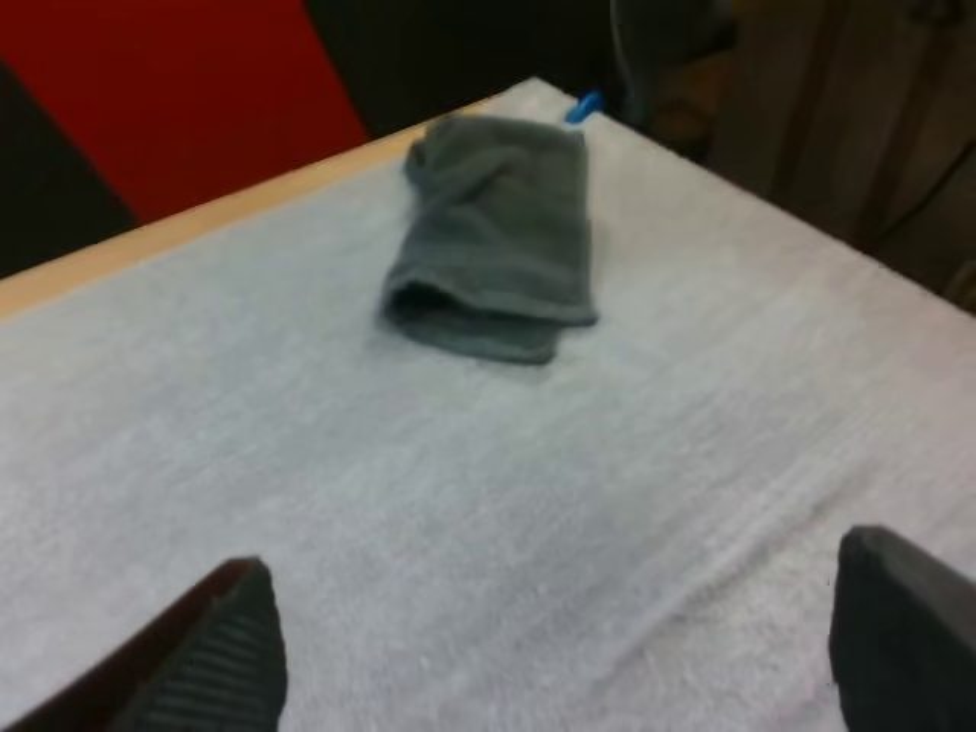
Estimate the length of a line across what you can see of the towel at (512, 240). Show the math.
Real size ≈ 13.2 cm
Endpoints: (412, 226), (590, 252)
Apparent size = √((590 - 412)² + (252 - 226)²) = 180 px
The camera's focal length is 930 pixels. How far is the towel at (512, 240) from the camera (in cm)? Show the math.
Distance = focal length · real size / apparent size = 930 · 13.2 / 180 = 68.2 cm
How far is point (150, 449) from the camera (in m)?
0.53
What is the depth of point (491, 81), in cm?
115.5
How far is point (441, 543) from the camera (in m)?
0.49
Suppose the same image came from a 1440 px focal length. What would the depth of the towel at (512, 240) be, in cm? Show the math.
Distance = focal length · real size / apparent size = 1440 · 13.2 / 180 = 105.6 cm
